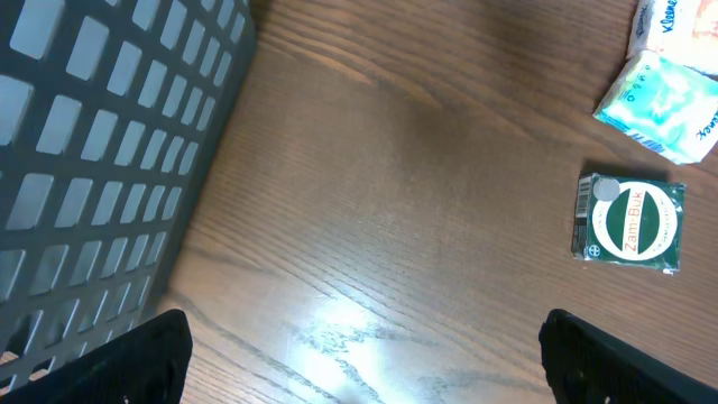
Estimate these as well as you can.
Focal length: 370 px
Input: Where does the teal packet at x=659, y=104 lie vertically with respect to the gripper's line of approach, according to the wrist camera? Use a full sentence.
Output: In the wrist view, the vertical jog that puts the tool tip in line with the teal packet at x=659, y=104 is 0.9 inches up.
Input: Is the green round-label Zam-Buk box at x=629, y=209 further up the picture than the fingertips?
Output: Yes.
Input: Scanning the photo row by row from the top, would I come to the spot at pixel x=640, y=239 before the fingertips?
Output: Yes.
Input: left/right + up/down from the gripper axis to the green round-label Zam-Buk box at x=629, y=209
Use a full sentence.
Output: The alignment correction needed for the green round-label Zam-Buk box at x=629, y=209 in the tool frame is 7.6 inches right and 1.8 inches down.
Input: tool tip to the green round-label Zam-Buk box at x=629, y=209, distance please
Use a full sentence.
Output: The green round-label Zam-Buk box at x=629, y=209 lies roughly 10.0 inches from the fingertips.
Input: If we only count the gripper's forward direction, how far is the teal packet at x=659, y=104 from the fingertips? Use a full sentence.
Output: The axial distance from the jaws to the teal packet at x=659, y=104 is 7.5 inches.
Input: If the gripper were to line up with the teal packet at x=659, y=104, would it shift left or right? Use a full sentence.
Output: Compared with the jaws, the teal packet at x=659, y=104 is off to the right.
